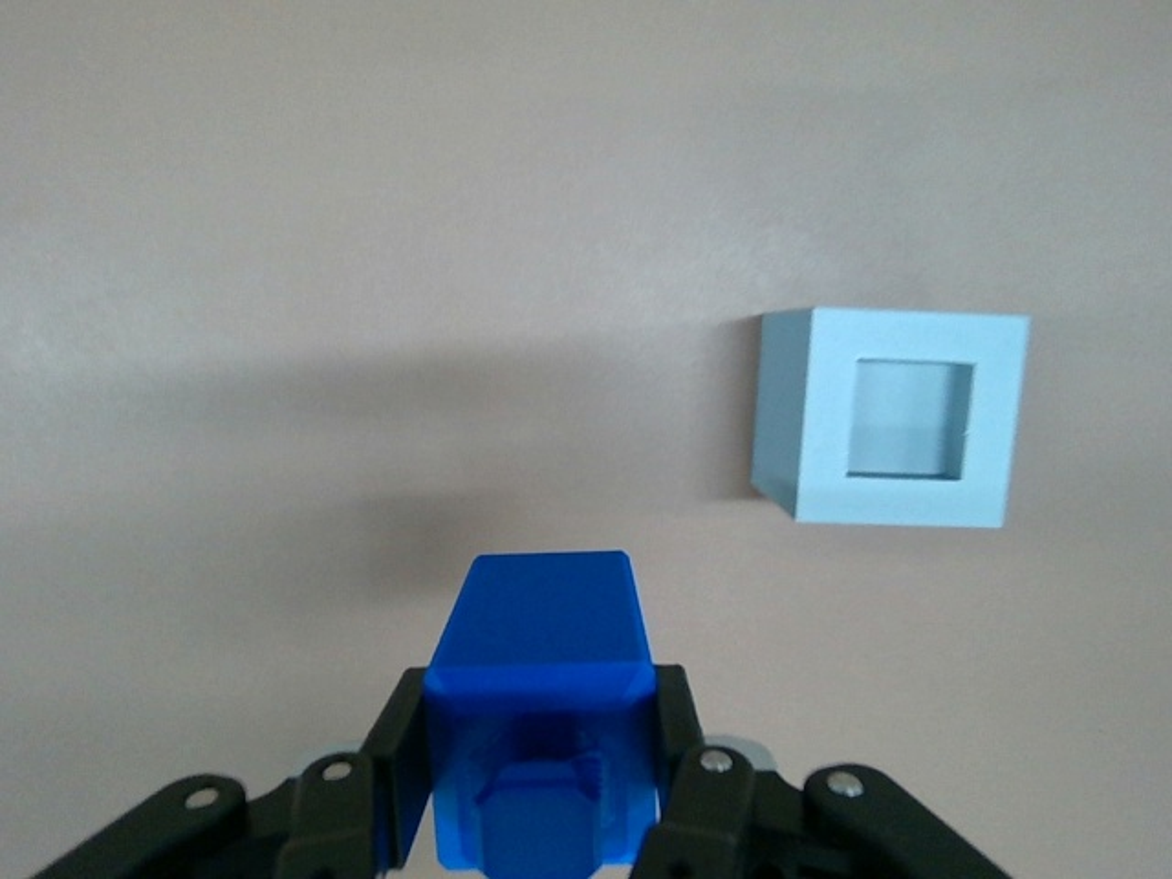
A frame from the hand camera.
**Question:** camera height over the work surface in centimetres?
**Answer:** 36.8 centimetres.

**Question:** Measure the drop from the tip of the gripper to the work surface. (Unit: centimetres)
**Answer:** 22.2 centimetres.

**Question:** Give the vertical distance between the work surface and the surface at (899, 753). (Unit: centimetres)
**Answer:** 0.0 centimetres.

